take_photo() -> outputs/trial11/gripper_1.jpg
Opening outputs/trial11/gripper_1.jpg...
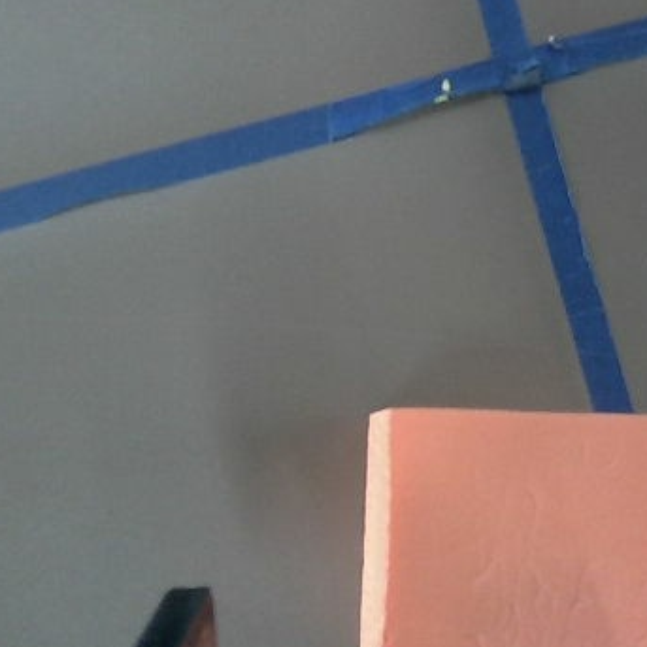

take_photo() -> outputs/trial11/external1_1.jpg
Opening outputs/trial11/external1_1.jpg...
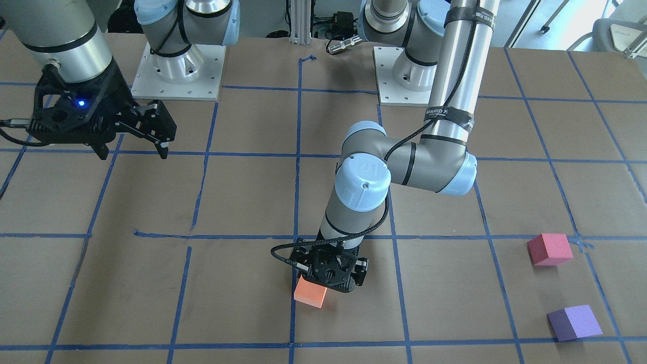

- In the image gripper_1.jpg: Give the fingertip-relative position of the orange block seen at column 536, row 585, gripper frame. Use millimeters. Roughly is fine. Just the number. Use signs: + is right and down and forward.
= [11, -4, 3]
